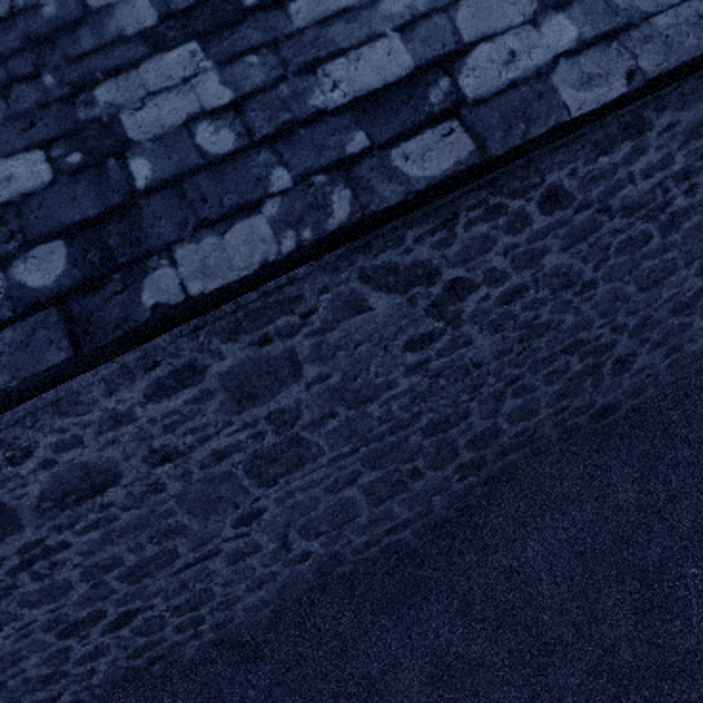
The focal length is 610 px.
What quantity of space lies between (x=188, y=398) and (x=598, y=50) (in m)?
3.12

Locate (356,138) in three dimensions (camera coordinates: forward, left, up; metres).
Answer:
(3.35, -0.04, 1.18)

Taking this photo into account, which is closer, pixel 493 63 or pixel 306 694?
pixel 493 63

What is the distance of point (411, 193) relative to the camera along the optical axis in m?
3.25

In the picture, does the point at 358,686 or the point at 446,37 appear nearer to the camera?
the point at 446,37

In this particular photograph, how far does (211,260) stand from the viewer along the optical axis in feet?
10.8

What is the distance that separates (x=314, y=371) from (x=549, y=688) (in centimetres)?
224

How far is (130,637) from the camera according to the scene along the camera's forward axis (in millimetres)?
4625

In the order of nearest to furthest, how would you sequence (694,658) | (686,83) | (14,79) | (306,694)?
1. (694,658)
2. (686,83)
3. (14,79)
4. (306,694)

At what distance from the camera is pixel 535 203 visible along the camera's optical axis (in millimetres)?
3629

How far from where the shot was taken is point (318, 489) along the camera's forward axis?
4.36 m

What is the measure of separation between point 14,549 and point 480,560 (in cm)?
292

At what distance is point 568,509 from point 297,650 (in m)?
2.16

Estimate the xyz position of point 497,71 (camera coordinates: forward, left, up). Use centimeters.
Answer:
(331, -84, 159)

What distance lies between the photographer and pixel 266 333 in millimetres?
3692

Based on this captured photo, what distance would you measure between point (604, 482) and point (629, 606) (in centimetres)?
97

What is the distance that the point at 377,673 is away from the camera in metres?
4.01

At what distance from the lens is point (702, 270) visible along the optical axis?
416cm

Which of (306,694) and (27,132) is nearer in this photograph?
(27,132)

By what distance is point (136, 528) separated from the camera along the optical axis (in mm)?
4177

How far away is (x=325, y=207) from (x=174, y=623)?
3.21m

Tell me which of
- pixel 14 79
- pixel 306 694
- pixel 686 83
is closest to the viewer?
pixel 686 83

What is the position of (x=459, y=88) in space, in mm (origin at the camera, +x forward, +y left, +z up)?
(3322, -618, 1485)
